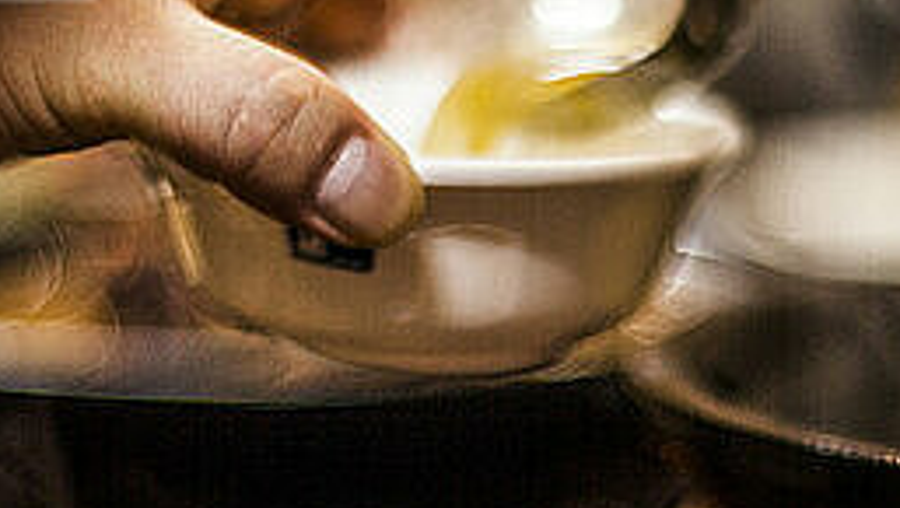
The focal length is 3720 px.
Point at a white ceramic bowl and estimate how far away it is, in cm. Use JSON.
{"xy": [471, 254], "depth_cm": 71.2}
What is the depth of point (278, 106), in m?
0.674
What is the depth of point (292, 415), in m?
1.017
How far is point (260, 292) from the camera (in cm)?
72.7
